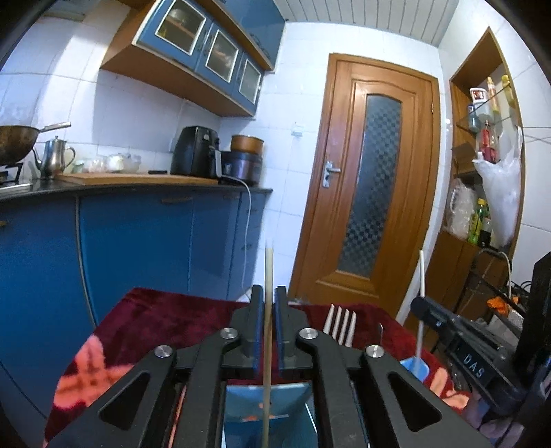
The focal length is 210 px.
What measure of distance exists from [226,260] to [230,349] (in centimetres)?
110.6

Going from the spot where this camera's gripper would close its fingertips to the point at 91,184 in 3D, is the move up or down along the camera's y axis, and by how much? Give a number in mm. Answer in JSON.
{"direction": "up", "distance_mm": 153}

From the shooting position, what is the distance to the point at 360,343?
12.82 inches

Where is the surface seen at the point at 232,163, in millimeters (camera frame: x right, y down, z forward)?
(-239, -451, 1261)

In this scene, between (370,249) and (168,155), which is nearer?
(168,155)

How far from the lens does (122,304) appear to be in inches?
11.59

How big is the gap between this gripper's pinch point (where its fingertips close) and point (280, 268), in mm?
1456

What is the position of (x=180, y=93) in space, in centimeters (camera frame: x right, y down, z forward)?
(-54.3, -85.6, 99.1)

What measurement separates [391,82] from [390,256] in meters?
1.263

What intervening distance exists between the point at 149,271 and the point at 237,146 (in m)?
0.971

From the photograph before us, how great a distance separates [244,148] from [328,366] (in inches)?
53.85

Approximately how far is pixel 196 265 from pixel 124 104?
2.975ft

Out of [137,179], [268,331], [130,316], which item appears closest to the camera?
[268,331]

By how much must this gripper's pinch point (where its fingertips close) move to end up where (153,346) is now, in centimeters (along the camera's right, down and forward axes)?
(-16.5, 12.1, 10.5)

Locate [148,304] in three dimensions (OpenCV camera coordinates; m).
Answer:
(-0.219, 0.123, 0.323)

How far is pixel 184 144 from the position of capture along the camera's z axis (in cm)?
98.0

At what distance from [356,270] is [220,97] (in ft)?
4.703

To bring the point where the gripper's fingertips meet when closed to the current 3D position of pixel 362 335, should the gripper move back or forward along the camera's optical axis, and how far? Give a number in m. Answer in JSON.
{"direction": "forward", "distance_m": 0.217}

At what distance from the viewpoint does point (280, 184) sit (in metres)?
1.460

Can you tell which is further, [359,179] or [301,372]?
[359,179]

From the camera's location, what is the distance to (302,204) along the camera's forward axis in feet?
4.712

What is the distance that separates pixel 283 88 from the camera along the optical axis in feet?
4.292

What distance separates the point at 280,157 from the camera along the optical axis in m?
1.422

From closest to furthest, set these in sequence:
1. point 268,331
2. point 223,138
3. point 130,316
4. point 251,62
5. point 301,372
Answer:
1. point 301,372
2. point 268,331
3. point 130,316
4. point 251,62
5. point 223,138

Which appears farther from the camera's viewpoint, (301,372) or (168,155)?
(168,155)

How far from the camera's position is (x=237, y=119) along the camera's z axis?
1.468 metres

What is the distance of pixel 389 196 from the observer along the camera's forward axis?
1.232 meters
